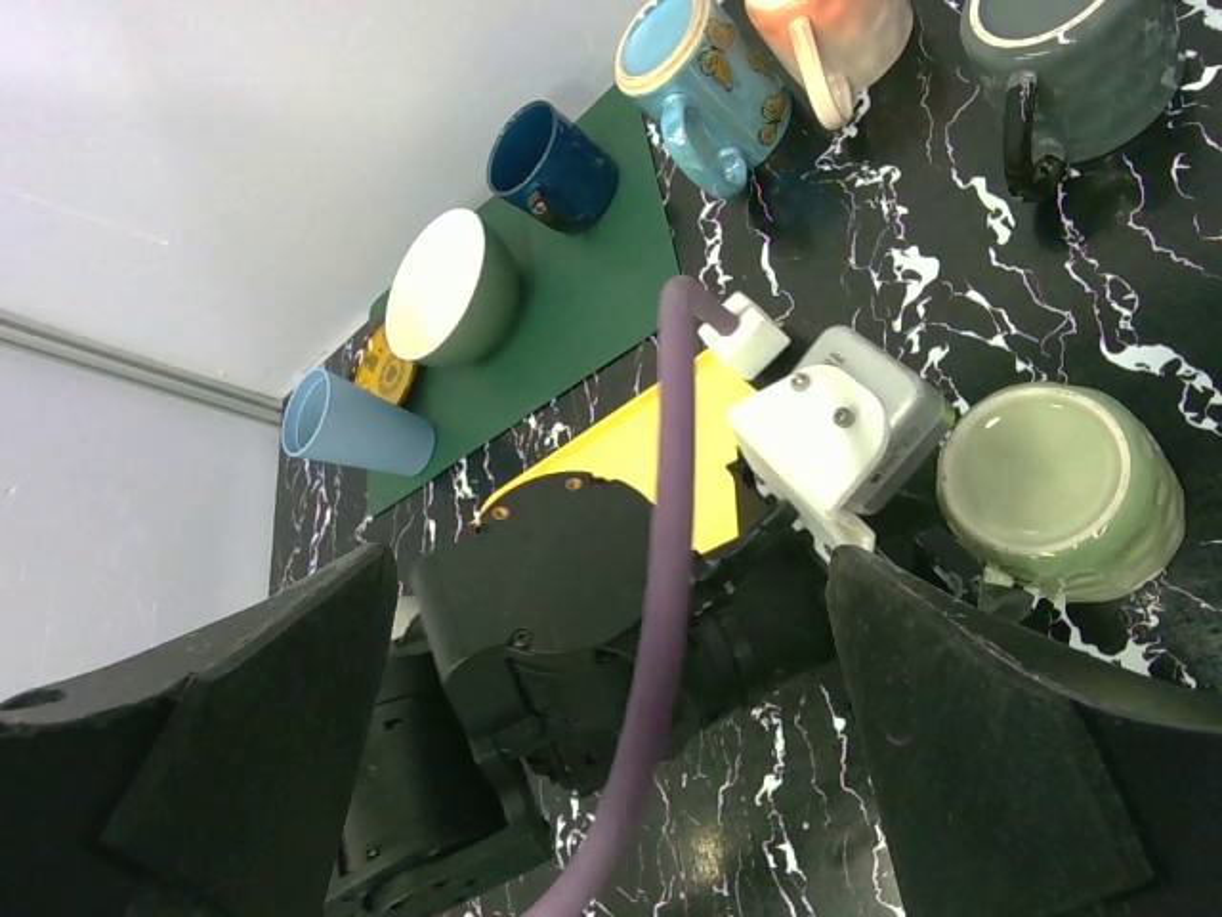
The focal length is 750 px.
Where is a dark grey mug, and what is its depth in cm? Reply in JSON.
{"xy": [1079, 75], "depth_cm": 35.6}
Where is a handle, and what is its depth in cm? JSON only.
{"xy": [718, 170], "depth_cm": 53.0}
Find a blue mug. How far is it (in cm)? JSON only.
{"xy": [718, 104], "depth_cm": 51.8}
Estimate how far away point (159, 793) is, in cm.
7.3
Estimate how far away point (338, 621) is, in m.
0.120
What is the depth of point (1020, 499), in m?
0.304
